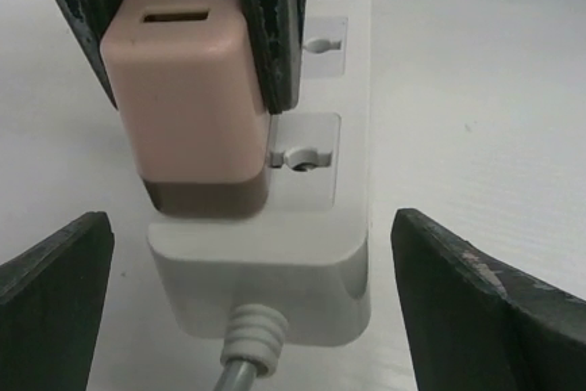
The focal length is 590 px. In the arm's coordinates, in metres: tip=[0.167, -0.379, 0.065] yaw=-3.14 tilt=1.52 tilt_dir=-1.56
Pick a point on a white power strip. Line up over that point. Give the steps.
White power strip: at (281, 259)
Spot straight below the gripper: (252, 222)
Error right in the picture ≈ 0.009 m
Error up in the picture ≈ -0.022 m
Picture right, in the arm's axes = (cos(yaw), sin(yaw)) = (cos(-3.14), sin(-3.14)) = (-1.000, -0.002)
Picture up, in the arm's axes = (-sin(yaw), cos(yaw)) = (0.002, -1.000)
Move = error right · picture right + error up · picture up = 0.009 · (-1.000, -0.002) + (-0.022) · (0.002, -1.000) = (-0.009, 0.022) m
Goal = tip + move = (0.167, -0.379) + (-0.009, 0.022) = (0.158, -0.357) m
Length of the move = √((-0.009)² + 0.022²) = 0.024 m
Lined up before moving (within 0.02 m)? 0.024 ≥ 0.02, so no
